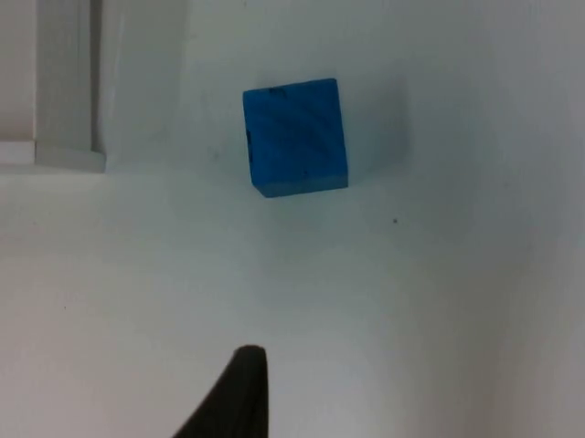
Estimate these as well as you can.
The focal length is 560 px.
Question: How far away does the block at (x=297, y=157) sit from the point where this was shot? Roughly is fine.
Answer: Maybe 28 centimeters.

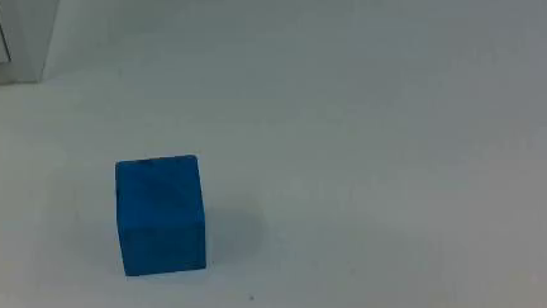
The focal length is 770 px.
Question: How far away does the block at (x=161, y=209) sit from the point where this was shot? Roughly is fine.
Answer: Maybe 43 centimeters.

